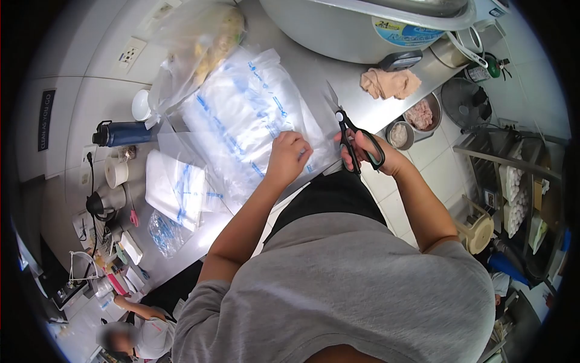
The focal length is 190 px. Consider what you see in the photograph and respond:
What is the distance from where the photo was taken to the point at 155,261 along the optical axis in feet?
3.462

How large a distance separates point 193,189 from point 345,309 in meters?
0.526

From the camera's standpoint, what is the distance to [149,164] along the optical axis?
52.4cm

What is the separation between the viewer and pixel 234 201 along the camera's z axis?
0.498 m

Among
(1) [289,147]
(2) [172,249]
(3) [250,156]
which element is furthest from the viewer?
(2) [172,249]

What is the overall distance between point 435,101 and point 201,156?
1411 millimetres

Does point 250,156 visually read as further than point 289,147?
Yes

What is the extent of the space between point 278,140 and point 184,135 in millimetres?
316

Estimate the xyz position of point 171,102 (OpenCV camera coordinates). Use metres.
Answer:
(-0.279, -0.192, 0.329)

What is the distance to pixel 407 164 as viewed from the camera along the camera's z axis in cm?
30.4

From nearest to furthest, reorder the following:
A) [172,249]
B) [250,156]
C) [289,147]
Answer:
1. [289,147]
2. [250,156]
3. [172,249]

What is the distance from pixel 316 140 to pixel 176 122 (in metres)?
0.440

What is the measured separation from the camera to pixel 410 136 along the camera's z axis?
103.1cm

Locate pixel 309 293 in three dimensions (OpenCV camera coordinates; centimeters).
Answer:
(1.6, 10.4, 15.9)

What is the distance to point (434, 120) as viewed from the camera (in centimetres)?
97.8

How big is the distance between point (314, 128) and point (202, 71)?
33.1 cm

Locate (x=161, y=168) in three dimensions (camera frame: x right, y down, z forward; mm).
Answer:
(-440, -59, 508)

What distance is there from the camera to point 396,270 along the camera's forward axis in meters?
0.155

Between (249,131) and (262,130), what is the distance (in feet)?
0.117

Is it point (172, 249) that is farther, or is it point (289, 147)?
point (172, 249)

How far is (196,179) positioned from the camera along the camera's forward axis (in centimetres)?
50.8

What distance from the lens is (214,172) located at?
486mm
